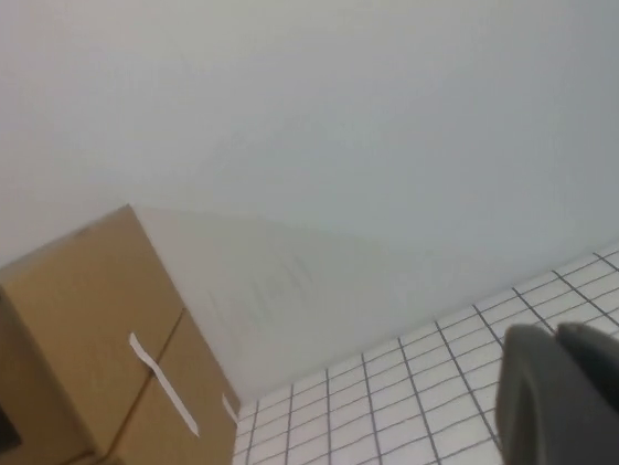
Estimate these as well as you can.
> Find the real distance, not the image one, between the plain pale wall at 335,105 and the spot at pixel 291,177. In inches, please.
approx. 3.6 in
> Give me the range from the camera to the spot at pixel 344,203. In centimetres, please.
approx. 75.4 cm
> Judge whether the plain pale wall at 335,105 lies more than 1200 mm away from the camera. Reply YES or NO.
NO
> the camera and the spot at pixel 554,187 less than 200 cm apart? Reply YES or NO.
YES
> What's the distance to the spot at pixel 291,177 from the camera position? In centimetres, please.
approx. 74.4 cm
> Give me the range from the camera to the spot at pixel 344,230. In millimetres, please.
approx. 764 mm
